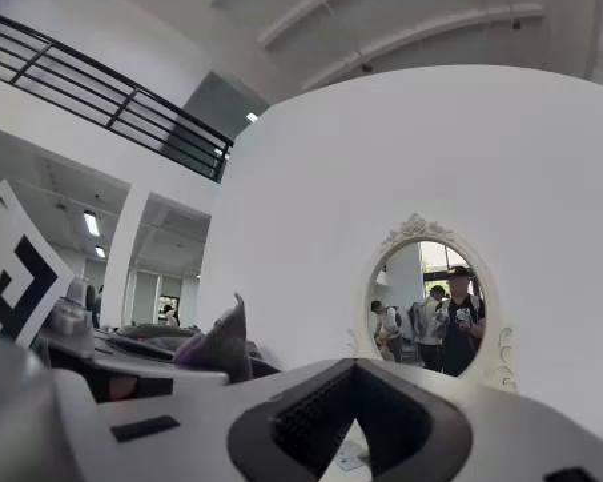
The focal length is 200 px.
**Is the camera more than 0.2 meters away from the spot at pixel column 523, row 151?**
yes

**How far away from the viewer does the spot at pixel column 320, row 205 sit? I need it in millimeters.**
roughly 1148 millimeters

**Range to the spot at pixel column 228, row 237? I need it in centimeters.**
roughly 197.8 centimeters

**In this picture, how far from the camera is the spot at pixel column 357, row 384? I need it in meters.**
roughly 0.087 meters

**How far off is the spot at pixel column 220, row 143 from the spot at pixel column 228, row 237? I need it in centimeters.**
roughly 208.3 centimeters

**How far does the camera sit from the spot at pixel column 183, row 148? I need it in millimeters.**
roughly 2907 millimeters

